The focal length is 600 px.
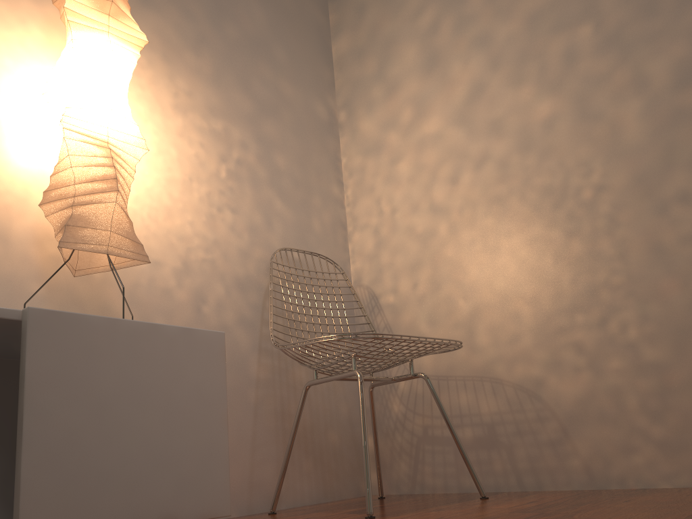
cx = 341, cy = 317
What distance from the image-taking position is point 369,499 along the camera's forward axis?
148 centimetres

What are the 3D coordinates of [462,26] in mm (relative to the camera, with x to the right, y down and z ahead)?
(460, -1104, 2266)

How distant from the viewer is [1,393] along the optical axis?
1.31 meters

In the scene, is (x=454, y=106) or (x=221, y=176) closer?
(x=221, y=176)

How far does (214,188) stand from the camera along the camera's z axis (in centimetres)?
200

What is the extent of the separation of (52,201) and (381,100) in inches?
60.1

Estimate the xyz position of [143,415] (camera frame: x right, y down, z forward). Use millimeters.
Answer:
(-376, 187, 1132)

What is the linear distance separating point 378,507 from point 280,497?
0.36 meters

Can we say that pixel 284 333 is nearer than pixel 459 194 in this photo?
Yes

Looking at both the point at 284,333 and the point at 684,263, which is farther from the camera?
the point at 284,333

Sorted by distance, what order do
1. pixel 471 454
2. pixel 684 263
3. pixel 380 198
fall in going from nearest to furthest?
pixel 684 263, pixel 471 454, pixel 380 198

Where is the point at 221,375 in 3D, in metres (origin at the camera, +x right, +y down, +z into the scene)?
(-0.26, 0.13, 1.29)

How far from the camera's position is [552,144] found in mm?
1972

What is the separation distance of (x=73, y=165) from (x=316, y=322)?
3.58ft

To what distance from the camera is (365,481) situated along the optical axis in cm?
150

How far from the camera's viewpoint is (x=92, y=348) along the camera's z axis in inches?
42.6

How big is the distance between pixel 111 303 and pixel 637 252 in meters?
1.51

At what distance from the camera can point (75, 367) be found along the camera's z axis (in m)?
1.05

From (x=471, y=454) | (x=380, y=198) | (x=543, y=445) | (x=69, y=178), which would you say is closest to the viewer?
(x=69, y=178)

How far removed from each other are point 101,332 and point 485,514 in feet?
2.99

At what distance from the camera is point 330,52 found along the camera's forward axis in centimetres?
271

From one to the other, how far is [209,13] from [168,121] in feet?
1.77

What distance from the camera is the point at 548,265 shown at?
1.93m
